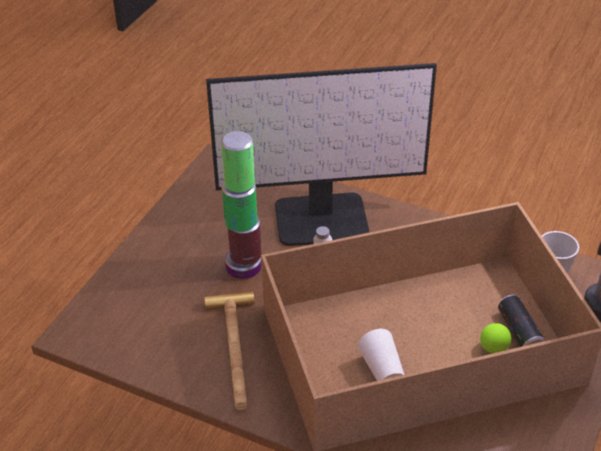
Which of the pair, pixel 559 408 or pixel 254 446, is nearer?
pixel 559 408

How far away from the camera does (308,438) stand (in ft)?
6.62

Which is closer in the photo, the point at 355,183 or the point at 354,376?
the point at 354,376

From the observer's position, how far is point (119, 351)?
219.0 centimetres

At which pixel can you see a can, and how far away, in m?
(240, 209), 2.200 m

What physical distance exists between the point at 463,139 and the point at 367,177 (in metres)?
1.65

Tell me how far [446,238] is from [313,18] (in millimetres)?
2580

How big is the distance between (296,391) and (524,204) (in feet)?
6.14

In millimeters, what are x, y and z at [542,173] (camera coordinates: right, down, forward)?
(916, -197, 3819)

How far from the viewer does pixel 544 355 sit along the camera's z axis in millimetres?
1996

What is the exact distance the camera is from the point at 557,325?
7.182ft

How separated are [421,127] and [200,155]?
2.144 ft

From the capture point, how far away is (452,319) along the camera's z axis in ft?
7.36

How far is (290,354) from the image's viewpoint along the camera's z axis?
6.707 ft

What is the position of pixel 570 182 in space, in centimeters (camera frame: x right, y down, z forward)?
(101.1, -16.2, 377.8)

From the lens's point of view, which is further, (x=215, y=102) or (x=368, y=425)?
(x=215, y=102)

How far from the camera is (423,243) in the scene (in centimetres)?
227.1

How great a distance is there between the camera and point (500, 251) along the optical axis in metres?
2.37
